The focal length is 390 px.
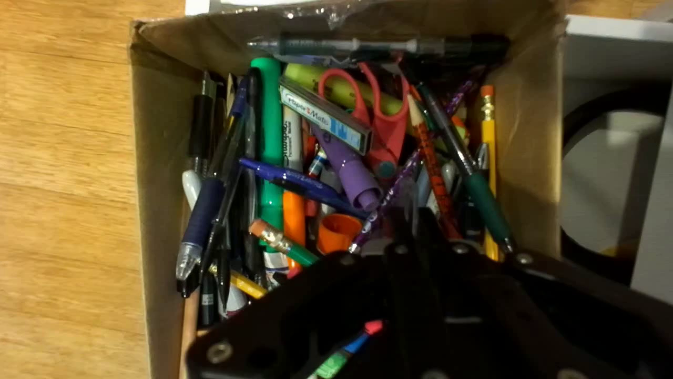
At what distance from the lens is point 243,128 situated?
9.19 inches

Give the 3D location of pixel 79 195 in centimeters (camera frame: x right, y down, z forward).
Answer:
(-54.7, 0.7, 81.1)

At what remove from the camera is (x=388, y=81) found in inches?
9.10

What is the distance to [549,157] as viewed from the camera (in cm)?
17.1

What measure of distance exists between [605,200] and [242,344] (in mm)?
388

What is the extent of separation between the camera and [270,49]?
207 mm

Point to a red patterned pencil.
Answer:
[432, 166]

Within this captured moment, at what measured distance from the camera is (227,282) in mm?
221

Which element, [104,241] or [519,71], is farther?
[104,241]

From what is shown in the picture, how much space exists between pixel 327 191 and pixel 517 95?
11.4cm

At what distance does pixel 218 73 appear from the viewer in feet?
0.814

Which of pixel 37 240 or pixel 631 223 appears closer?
pixel 631 223

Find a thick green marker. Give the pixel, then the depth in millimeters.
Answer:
[270,120], 237 millimeters

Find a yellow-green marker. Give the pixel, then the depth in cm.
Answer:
[307,75], 22.9 cm

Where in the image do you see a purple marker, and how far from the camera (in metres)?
(347, 168), 0.216 metres

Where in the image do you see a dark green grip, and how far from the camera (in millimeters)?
[486, 202], 205 millimeters

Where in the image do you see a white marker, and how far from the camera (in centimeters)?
(291, 140), 24.1 centimeters

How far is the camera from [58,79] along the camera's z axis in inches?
31.18

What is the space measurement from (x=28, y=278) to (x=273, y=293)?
1.002 metres

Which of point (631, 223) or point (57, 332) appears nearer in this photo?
point (631, 223)

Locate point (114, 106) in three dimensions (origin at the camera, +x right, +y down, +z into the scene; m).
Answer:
(-0.456, -0.175, 0.785)

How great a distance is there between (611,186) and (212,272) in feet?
1.182

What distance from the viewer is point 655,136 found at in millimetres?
349
